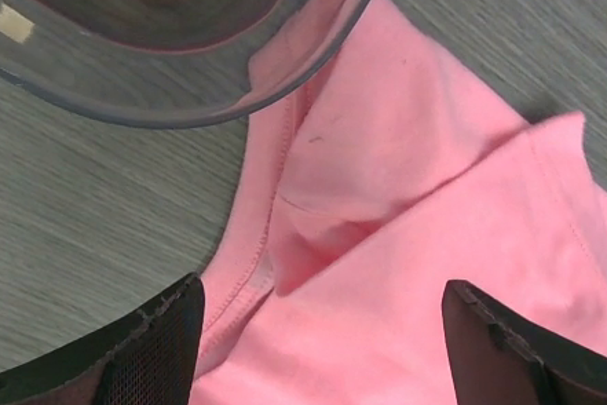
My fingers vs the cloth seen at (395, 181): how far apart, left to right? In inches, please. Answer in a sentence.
I need to move sideways to line up with the cloth seen at (395, 181), and the move is 0.9 in right.
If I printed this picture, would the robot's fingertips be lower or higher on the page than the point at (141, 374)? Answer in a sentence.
The robot's fingertips are higher in the picture.
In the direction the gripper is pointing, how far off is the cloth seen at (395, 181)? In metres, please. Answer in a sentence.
Along the gripper's pointing direction, the cloth seen at (395, 181) lies ahead of the fingertips by 0.051 m.
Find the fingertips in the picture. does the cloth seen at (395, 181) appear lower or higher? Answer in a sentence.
The cloth seen at (395, 181) is higher in the picture.
